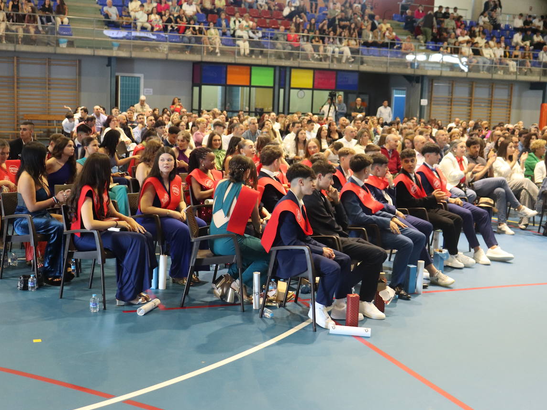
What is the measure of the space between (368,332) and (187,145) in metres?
4.17

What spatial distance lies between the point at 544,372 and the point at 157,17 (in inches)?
603

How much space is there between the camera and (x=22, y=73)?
16.1 metres

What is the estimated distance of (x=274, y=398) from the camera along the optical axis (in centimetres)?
322

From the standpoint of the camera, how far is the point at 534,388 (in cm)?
344

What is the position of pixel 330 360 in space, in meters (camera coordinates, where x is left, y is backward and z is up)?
(-0.36, -3.76, -0.98)

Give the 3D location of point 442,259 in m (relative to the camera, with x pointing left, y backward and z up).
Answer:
(-1.72, -6.07, -0.56)

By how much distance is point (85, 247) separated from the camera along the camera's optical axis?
184 inches

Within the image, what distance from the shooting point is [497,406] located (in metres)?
3.21

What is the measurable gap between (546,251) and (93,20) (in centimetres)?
1224

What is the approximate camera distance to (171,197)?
208 inches

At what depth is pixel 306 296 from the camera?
17.0ft

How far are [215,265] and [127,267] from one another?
1.24m

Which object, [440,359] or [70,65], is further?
[70,65]

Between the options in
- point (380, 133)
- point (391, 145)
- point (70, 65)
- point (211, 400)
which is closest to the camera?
point (211, 400)

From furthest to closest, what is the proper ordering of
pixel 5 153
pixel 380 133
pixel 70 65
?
pixel 70 65, pixel 380 133, pixel 5 153

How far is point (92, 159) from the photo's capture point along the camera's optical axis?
460cm

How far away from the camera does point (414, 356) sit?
12.8ft

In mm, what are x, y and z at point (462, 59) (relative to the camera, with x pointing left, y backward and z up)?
(-5848, -18498, 4512)

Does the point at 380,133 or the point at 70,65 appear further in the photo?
the point at 70,65

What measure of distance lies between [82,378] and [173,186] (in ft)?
7.44

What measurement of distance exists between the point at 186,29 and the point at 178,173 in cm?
998

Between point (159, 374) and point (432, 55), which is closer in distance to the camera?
point (159, 374)
